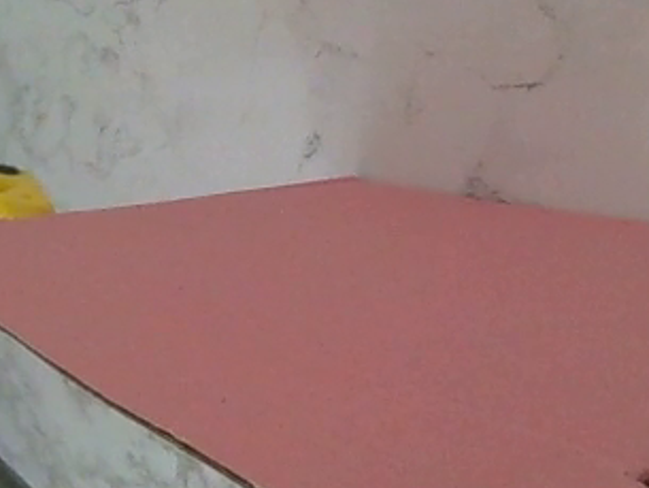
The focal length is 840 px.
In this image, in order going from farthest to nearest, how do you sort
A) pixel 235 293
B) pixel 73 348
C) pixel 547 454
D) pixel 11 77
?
pixel 11 77
pixel 235 293
pixel 73 348
pixel 547 454

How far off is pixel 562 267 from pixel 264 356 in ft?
0.26

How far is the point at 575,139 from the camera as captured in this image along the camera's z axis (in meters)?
0.24

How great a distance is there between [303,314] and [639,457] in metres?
0.07

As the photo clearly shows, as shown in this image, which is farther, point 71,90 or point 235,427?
point 71,90

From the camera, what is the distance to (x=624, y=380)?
0.12 m

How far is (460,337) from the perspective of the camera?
0.14m

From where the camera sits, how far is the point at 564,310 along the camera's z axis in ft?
0.51

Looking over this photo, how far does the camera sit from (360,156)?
12.22 inches

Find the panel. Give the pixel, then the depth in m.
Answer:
(469,346), 0.138 m

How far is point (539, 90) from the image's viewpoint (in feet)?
0.80

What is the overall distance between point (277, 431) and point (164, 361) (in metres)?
0.03

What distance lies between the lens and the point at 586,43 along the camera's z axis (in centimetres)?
23.0

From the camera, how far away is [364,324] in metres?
0.15

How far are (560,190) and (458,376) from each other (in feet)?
0.43

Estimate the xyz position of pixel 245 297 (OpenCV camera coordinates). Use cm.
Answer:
(-1.6, 1.0, 16.8)

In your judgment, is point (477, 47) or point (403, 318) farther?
point (477, 47)

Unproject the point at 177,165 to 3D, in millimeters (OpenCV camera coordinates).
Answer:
(-74, -40, 422)
